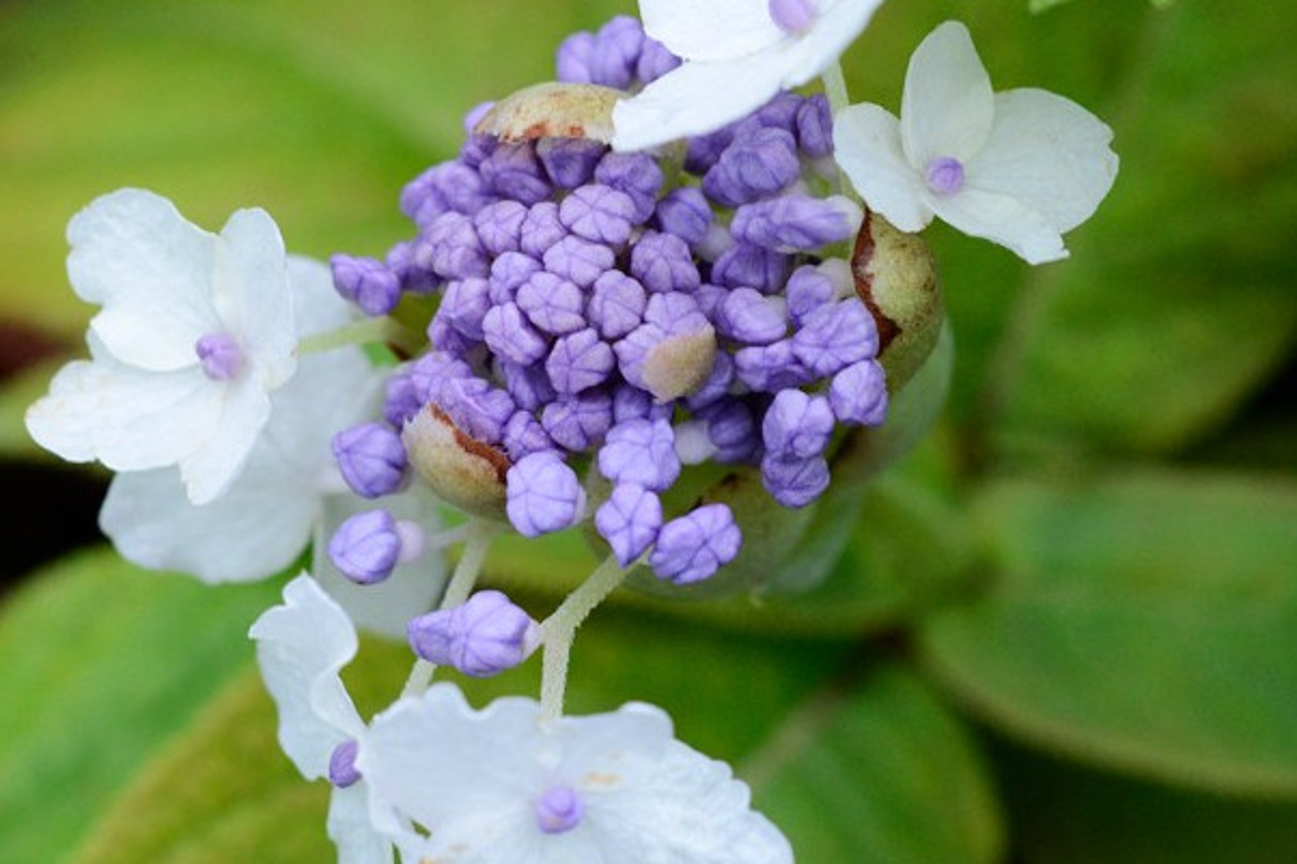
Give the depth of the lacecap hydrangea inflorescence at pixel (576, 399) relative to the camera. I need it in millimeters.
about 198 millimeters
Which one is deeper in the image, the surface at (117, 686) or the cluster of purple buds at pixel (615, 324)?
the surface at (117, 686)
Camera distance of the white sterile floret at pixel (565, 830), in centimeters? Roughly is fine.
about 19 centimeters
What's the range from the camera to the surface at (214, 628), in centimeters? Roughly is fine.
about 28 centimeters
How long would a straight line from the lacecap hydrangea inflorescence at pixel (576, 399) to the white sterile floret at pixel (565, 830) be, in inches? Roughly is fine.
about 1 inch
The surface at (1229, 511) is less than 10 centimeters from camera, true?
nope
